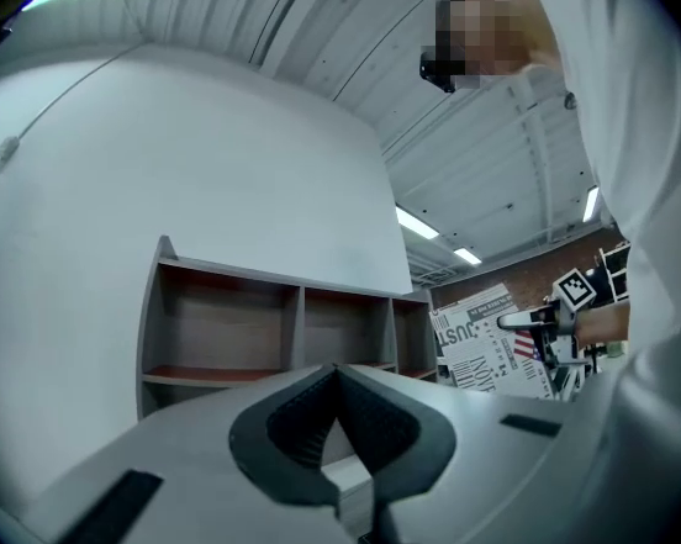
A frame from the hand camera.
How far back from the lens is point <317, 387>? No need to be exact.
8cm

does point <259, 389> sit closer to the lens than point <465, 346> does
(Y/N)
Y

Judging from the image, how far is point <253, 402> from point <353, 381>? No need to be exact.
5cm

How far is point <465, 346> away from point <317, 387>? No need to be exact.
36cm

